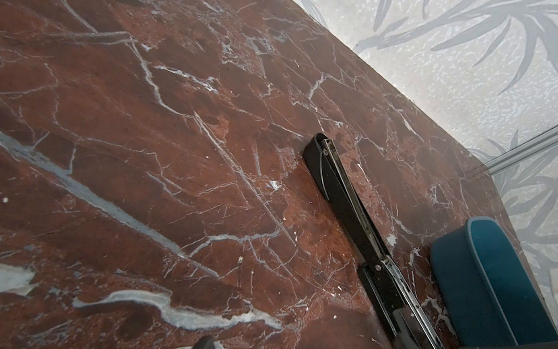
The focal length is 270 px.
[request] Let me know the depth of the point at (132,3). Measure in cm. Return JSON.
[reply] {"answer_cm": 27.0}
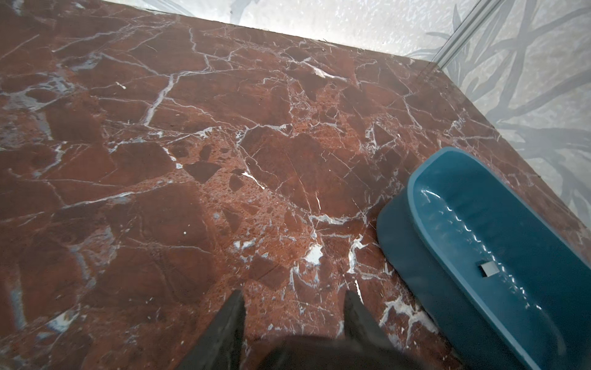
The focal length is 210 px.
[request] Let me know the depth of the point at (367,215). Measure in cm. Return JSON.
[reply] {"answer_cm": 23.7}
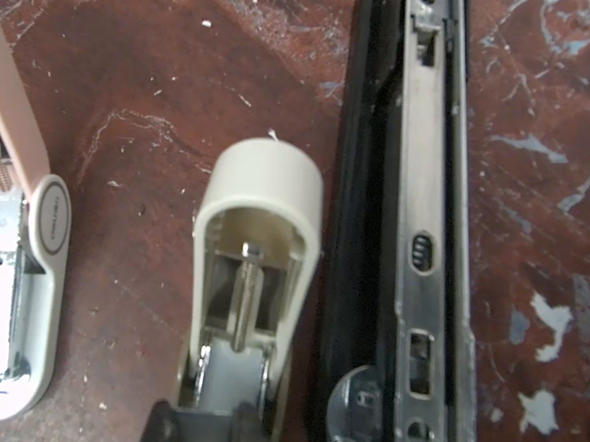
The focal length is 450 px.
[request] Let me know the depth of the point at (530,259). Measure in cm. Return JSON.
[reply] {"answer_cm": 15.3}
